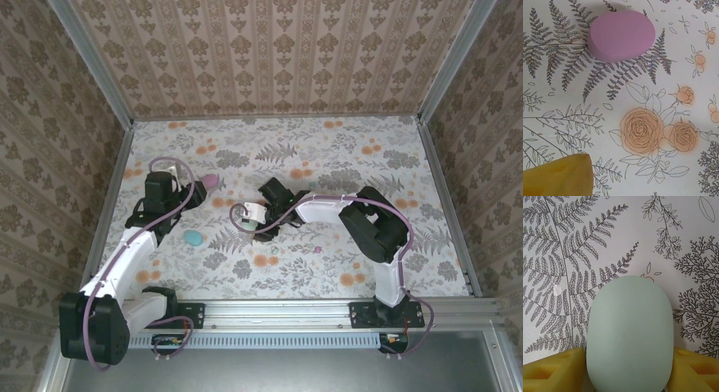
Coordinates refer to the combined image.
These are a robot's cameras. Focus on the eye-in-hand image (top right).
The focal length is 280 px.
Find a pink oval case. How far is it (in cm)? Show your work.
Location: (622, 35)
Endpoints: (587, 39), (654, 32)
Size in pixels = √((654 - 587)² + (39 - 32)²) = 67 px
True size ≈ 6.0 cm
Depth = focal length × true size / size in pixels = 280 × 6.0 / 67 = 25.1 cm
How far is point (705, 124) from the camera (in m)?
0.271
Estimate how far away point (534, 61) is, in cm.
22.4
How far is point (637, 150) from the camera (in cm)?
23.5
